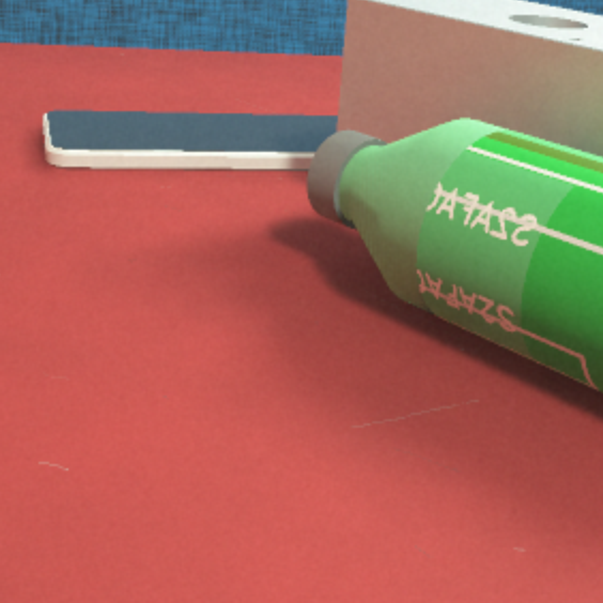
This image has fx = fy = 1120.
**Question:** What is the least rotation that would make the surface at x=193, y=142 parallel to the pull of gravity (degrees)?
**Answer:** 89 deg

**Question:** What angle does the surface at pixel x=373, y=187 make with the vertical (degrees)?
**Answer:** 19 deg

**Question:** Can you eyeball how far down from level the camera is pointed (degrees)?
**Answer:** 22 deg

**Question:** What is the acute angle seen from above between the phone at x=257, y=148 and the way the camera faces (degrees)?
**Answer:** 75 deg

